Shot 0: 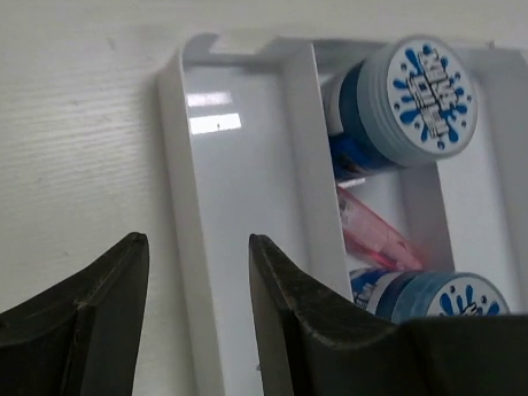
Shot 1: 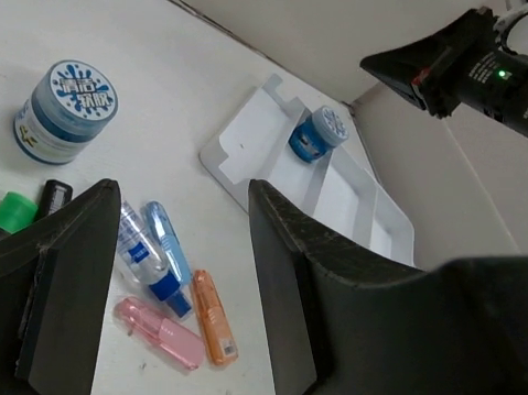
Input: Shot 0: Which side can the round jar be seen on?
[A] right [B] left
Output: A
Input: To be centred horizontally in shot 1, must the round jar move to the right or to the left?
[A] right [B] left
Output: A
